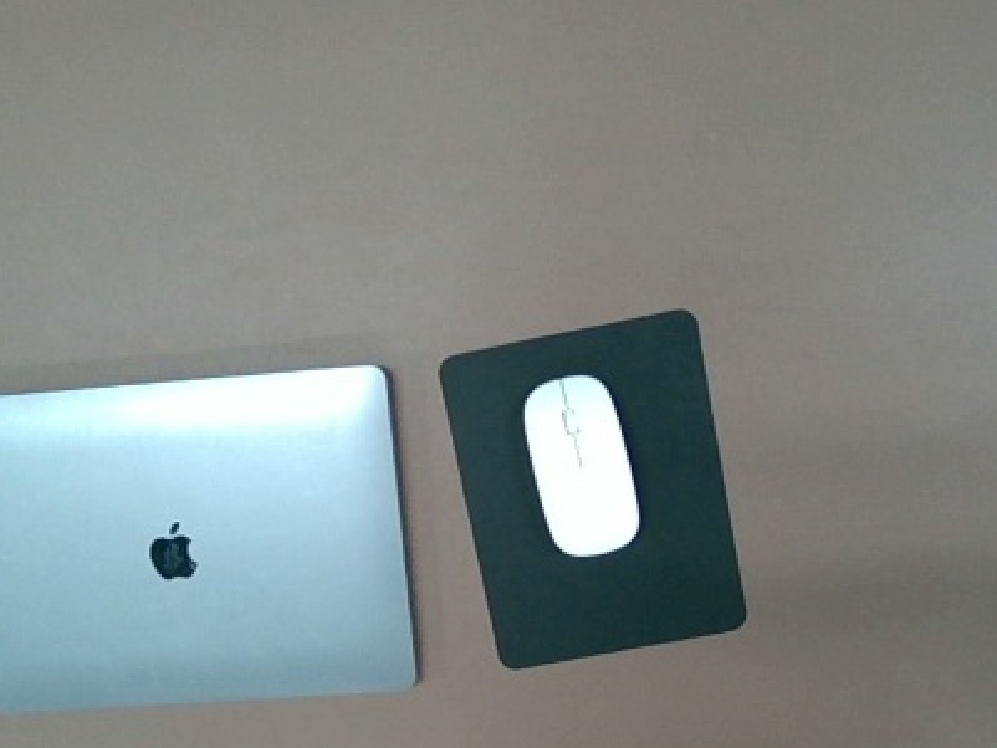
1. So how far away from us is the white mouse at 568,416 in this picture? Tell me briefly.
Along the camera's viewing axis, the white mouse at 568,416 is 590 millimetres out.
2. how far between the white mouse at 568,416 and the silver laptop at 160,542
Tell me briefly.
Between the white mouse at 568,416 and the silver laptop at 160,542, the distance is 277 millimetres.
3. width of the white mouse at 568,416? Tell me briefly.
The real-world width of the white mouse at 568,416 is close to 58 millimetres.
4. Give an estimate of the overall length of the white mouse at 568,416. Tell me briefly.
The true length of the white mouse at 568,416, not its pixel size, is 111 millimetres.
